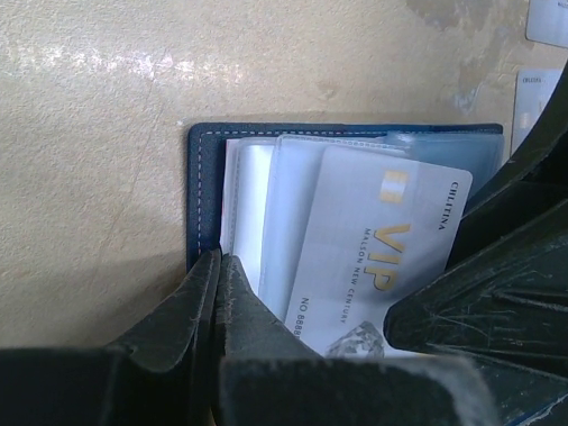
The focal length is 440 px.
Is nudging the silvery VIP card at column 534, row 83 to the left in the camera frame the way to close the gap between it and the gripper? Answer: Yes.
From the camera's view, if a tape measure were pulled out from the gripper to reach the silvery VIP card at column 534, row 83, which way would it extend, right or left? Answer: Right.
Would the silvery credit card at column 562, row 8 be in the half of this photo touching the neighbouring image if the neighbour went on the right? Answer: Yes.
